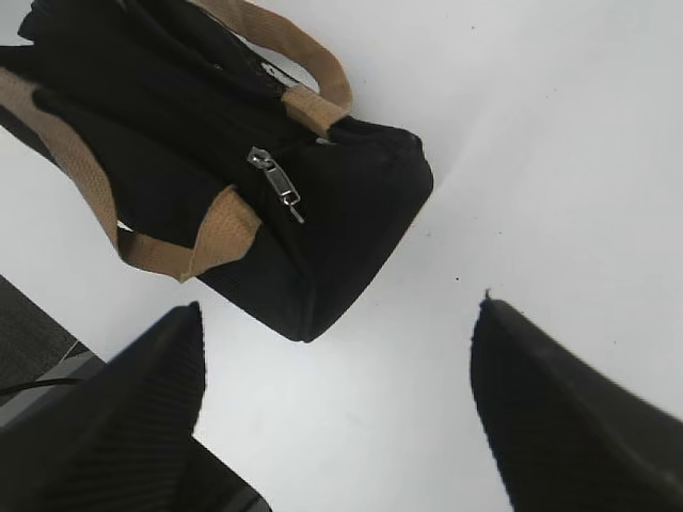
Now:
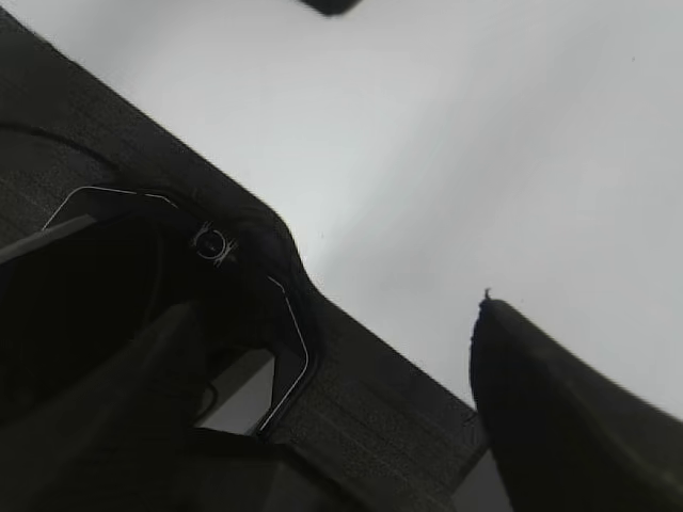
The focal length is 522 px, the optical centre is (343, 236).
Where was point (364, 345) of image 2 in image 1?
hidden
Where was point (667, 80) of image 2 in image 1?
hidden
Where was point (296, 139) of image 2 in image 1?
[286, 430]
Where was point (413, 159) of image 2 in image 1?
[380, 453]
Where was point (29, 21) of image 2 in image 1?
[76, 325]
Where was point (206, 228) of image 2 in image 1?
hidden
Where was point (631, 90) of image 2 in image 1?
hidden
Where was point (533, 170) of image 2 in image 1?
[475, 468]
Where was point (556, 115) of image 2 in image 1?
hidden
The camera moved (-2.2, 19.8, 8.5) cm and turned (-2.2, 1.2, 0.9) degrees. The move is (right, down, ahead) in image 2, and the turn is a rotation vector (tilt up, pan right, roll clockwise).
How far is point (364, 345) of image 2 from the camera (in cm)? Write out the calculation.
Match in image 1: hidden, so can't triangulate
Depth: about 94.7 cm
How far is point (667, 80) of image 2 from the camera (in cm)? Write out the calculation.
Match in image 1: hidden, so can't triangulate
Depth: about 31.3 cm
